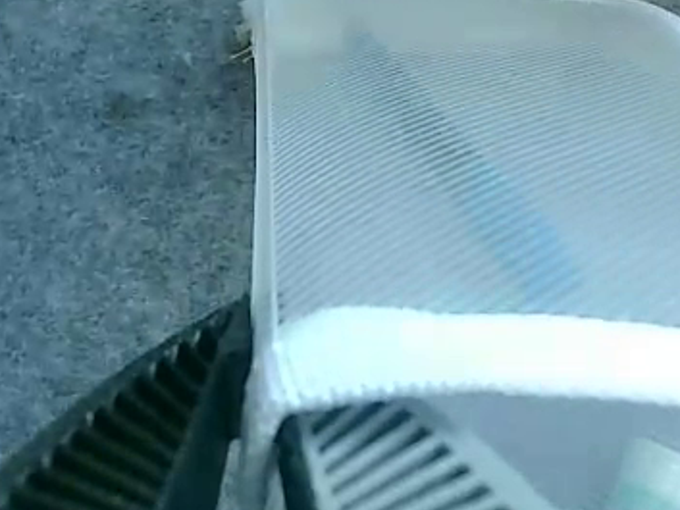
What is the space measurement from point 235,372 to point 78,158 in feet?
0.526

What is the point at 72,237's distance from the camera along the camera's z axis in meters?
0.258

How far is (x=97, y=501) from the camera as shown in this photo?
0.307 ft

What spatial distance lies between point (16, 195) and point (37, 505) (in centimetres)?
18.8

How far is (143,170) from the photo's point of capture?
0.265m

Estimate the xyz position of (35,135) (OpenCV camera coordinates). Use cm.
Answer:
(-9.6, -3.7, 26.7)

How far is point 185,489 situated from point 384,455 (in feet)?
0.078

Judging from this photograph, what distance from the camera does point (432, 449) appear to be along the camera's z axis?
10.2 centimetres

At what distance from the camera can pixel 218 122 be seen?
0.271 m

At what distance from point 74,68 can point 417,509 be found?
0.221 m

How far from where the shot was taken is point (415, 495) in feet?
0.313

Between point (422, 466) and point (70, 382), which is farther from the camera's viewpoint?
point (70, 382)

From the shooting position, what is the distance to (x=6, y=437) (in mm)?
241

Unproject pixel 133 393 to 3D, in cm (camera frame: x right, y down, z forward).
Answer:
(-2.7, 1.8, 11.4)

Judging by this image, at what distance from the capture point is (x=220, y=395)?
0.121 m

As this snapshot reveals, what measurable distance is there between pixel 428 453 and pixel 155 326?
0.163 m

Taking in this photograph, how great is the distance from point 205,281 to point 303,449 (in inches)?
6.12

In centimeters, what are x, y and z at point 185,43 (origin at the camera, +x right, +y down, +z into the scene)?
(-5.0, -6.9, 27.9)

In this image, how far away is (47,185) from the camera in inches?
10.32
